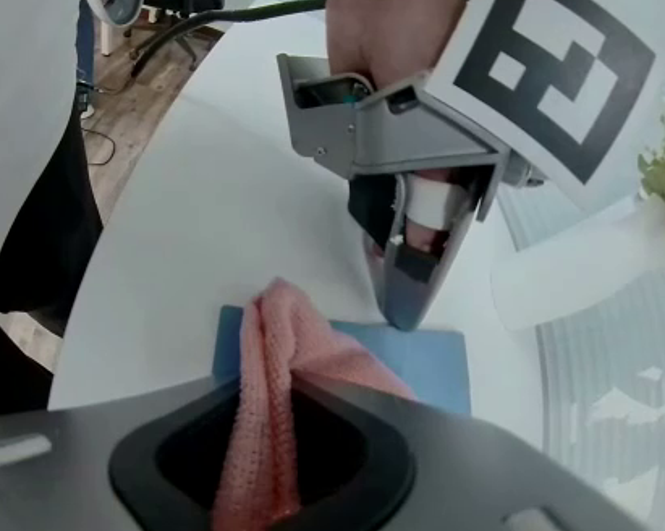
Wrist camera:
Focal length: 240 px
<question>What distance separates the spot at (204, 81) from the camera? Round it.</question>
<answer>7 inches</answer>
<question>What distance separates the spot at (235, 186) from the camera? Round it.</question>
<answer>6 inches</answer>
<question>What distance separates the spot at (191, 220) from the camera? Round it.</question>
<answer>5 inches</answer>
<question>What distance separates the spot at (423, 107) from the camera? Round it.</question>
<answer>3 inches</answer>
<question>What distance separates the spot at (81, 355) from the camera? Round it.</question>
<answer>3 inches</answer>
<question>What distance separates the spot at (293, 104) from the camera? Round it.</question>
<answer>5 inches</answer>
